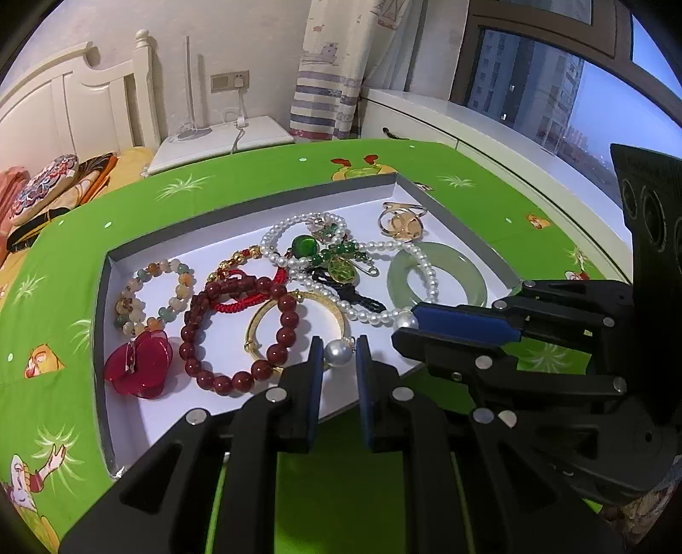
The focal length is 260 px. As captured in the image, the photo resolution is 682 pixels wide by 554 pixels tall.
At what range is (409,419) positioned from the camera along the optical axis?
0.07 m

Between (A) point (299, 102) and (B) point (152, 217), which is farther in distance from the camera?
(A) point (299, 102)

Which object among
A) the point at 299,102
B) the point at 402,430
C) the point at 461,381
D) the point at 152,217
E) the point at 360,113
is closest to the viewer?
the point at 402,430

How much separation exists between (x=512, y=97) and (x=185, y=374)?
6.399 ft

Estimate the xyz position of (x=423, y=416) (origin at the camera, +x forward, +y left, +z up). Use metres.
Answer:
(0.068, -0.025, -0.040)

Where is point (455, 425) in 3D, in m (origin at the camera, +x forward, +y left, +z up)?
(0.069, -0.037, -0.046)

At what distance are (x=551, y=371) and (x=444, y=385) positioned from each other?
0.11m

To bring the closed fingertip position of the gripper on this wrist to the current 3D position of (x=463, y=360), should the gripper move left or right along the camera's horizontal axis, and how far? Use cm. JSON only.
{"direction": "right", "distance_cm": 5.1}

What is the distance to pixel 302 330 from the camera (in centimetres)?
16.2

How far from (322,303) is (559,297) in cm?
14.7

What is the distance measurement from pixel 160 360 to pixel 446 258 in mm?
216

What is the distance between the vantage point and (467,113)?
1.977ft

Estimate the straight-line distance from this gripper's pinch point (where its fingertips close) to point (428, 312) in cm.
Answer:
5.0

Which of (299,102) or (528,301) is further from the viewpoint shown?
(299,102)

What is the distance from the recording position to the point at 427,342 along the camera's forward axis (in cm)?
11.2

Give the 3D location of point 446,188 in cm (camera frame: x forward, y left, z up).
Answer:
(32.4, -14.5, 12.7)

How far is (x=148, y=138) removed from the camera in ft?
2.63

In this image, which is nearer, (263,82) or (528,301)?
(528,301)

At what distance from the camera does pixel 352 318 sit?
0.17 metres

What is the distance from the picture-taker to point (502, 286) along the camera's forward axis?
19.0cm

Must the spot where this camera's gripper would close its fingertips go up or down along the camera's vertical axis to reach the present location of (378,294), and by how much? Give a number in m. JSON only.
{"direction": "up", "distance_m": 0.025}

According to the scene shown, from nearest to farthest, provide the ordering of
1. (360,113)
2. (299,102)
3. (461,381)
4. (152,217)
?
(461,381), (152,217), (360,113), (299,102)

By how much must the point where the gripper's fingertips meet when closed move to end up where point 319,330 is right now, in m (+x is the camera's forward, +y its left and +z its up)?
(0.033, 0.013, 0.004)

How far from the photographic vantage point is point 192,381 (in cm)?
12.9

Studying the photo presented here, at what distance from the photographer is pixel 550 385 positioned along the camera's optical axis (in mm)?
64

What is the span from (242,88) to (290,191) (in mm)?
1112

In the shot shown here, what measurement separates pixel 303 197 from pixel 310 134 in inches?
31.68
